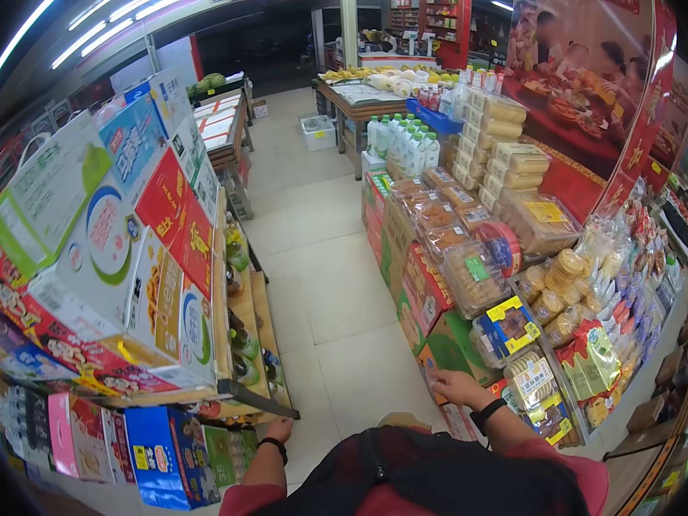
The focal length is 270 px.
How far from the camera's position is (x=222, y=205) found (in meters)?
1.08

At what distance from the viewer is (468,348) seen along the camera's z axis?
0.83 m

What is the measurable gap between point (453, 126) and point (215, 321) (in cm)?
132.4

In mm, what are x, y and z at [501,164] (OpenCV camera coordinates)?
(613, -363, 854)

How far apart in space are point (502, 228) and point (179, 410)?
1.28m

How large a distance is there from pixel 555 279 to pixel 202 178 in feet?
4.23

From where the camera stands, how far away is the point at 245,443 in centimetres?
96.4

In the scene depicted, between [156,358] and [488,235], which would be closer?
[156,358]

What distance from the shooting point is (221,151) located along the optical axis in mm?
1560

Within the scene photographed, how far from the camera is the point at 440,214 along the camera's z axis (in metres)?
1.01

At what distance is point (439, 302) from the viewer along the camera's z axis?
94.5cm

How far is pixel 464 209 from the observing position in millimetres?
1026

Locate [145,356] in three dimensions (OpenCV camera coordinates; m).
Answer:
(-0.399, 0.199, 0.393)

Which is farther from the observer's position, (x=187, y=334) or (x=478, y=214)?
(x=478, y=214)

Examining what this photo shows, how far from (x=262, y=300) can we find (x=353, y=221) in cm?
85.9

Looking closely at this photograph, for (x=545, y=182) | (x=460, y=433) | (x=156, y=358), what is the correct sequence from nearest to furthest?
(x=156, y=358), (x=545, y=182), (x=460, y=433)

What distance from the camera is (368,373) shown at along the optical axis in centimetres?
137.1

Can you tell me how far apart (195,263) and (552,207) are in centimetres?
129.4

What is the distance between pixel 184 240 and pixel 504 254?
1046 mm

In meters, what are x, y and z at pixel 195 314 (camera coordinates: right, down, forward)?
(-0.400, 0.153, 0.621)

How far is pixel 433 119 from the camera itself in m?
1.19

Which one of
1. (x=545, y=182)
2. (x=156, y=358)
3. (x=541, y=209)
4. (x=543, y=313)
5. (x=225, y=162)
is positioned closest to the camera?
(x=156, y=358)

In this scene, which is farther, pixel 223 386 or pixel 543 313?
pixel 543 313
